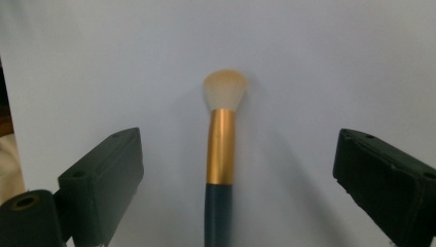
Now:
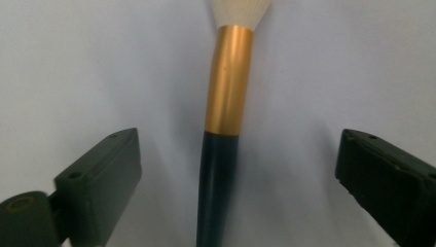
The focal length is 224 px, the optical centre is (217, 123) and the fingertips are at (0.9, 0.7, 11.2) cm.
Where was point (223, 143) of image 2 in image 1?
[220, 192]
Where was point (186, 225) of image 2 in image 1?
out of view
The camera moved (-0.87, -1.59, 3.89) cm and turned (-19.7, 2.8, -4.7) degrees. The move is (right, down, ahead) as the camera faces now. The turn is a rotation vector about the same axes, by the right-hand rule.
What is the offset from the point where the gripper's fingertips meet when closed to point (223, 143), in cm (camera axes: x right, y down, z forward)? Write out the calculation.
In image 1: (220, 192)
Lens distortion: small
With the camera's turn undone = (220, 192) rotated by (19.7, -2.8, 4.7) degrees = (207, 113)
Parallax in y = 113 - 143 = -30 px
Pixels from centre = 113 - 123 = -10 px
Depth = (focal length * move down - pixels from centre * move ahead) / parallax = (224 * (-1.59) - (-10) * 3.89) / (-30) = (-356.16 - (-38.9)) / (-30) = -317.26 / (-30) = 10.6 cm
Right of the camera = (x - centre x) * depth / focal length = (223 - 217) * 10.6 / 224 = 0.3 cm
Down from the camera = (y - centre y) * depth / focal length = (143 - 123) * 10.6 / 224 = 0.9 cm
From the fingertips = (right, down, depth) - fingertips = (0.3, 0.9, 10.6) - (0.9, 0.7, 11.2) = (-0.6, 0.2, -0.6) cm
Between the fingers? yes
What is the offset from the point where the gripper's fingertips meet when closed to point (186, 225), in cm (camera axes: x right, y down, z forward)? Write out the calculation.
In image 1: out of view, so can't triangulate
Depth ~ 12.1 cm
Right of the camera = (x - centre x) * depth / focal length = (186 - 217) * 12.1 / 224 = -1.7 cm
Down from the camera = (y - centre y) * depth / focal length = (225 - 123) * 12.1 / 224 = 5.5 cm
From the fingertips = (right, down, depth) - fingertips = (-1.7, 5.5, 12.1) - (0.9, 0.7, 11.2) = (-2.6, 4.8, 0.9) cm
Between the fingers? no
